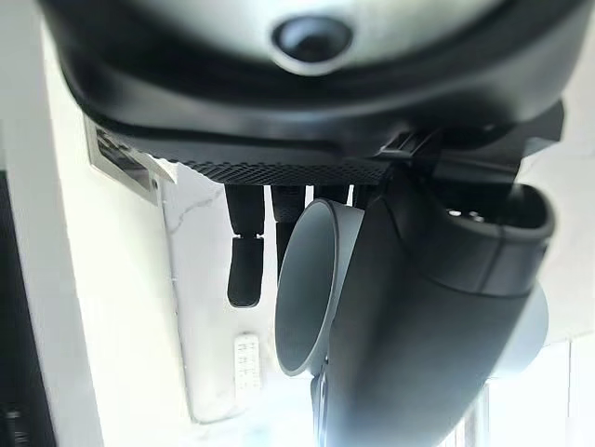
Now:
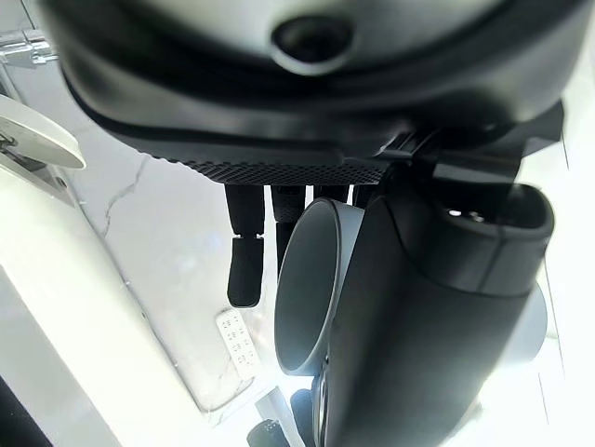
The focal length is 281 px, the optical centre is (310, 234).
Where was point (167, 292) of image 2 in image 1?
[203, 299]
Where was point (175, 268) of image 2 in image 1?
[217, 280]
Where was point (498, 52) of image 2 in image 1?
on the gripper
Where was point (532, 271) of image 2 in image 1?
on the gripper
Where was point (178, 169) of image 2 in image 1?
hidden
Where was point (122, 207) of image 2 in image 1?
[195, 214]
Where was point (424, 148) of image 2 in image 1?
on the gripper
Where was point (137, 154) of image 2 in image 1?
hidden
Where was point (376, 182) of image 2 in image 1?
on the gripper
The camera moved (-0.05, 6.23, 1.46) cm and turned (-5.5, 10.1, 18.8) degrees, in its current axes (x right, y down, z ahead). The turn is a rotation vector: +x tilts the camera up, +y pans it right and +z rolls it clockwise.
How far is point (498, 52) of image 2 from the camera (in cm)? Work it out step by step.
Match in image 1: it moves with the camera, so can't triangulate
Depth: about 4.2 cm
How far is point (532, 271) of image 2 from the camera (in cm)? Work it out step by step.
Match in image 1: it moves with the camera, so can't triangulate
Depth: about 5.6 cm
